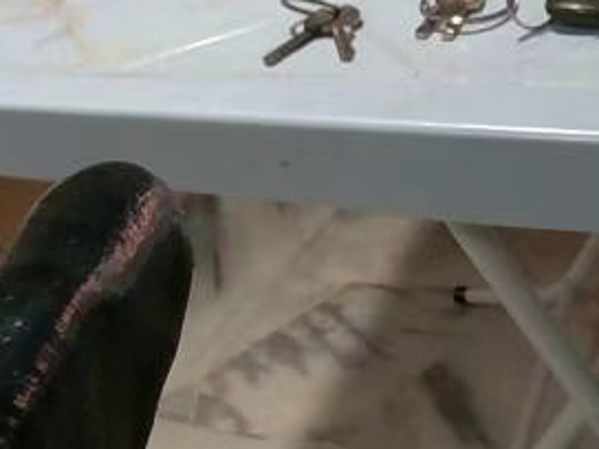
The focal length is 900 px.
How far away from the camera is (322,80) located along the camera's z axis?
0.363m

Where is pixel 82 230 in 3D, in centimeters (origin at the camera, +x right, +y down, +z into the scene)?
(-2.0, 0.1, 8.5)

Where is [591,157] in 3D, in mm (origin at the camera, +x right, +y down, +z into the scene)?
(98, -22, 290)

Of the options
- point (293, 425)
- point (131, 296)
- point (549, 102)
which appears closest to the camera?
point (131, 296)

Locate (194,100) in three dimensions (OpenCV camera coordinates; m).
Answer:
(-0.043, -0.052, 0.376)

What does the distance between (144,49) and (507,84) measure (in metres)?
0.186

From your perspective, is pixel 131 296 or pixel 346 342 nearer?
pixel 131 296

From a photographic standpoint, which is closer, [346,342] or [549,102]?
[549,102]

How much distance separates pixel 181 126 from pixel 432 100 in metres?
0.106

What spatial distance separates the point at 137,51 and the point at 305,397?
2.672ft

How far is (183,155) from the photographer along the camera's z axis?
1.253 ft

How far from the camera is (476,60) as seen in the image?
1.132ft

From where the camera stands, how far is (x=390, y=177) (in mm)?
336

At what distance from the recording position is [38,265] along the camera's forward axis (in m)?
0.079

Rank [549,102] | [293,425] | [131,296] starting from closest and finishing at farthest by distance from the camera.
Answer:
[131,296]
[549,102]
[293,425]

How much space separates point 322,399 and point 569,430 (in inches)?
19.49

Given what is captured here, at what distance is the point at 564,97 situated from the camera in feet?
1.013

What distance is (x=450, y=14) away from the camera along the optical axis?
378 mm

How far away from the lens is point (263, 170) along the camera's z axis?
0.366m

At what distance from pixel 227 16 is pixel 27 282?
14.83 inches

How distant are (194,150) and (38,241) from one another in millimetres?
295

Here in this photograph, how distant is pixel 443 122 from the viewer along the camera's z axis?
315 millimetres

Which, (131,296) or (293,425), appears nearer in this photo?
(131,296)
